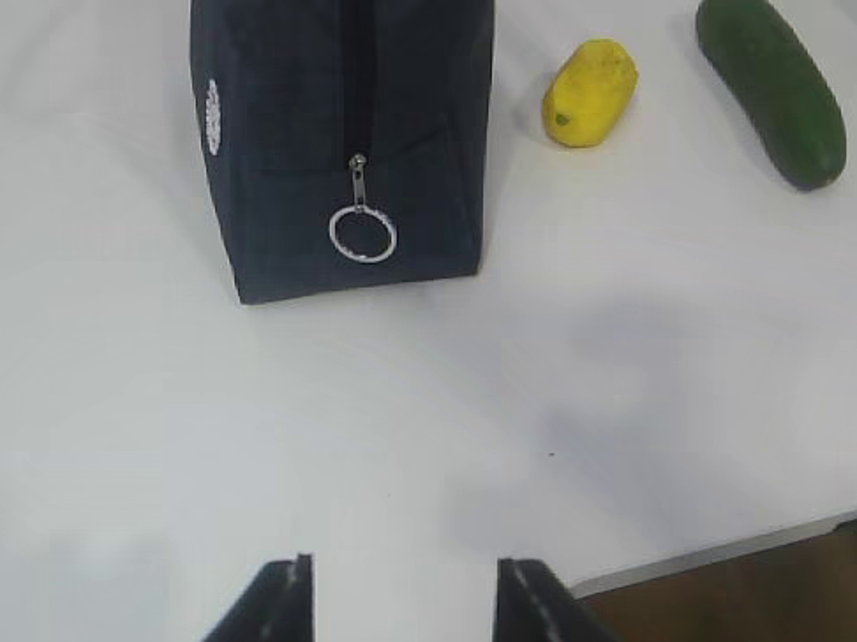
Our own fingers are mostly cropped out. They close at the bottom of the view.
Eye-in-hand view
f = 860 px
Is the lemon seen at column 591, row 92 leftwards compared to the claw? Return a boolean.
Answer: false
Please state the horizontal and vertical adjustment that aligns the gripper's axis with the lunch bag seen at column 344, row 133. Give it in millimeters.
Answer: left 21 mm and up 46 mm
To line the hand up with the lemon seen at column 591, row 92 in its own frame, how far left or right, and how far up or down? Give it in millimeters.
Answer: right 105 mm and up 56 mm
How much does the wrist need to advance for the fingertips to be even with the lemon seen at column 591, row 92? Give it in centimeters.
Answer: roughly 39.5 cm
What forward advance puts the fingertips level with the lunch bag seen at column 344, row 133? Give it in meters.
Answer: roughly 0.258 m
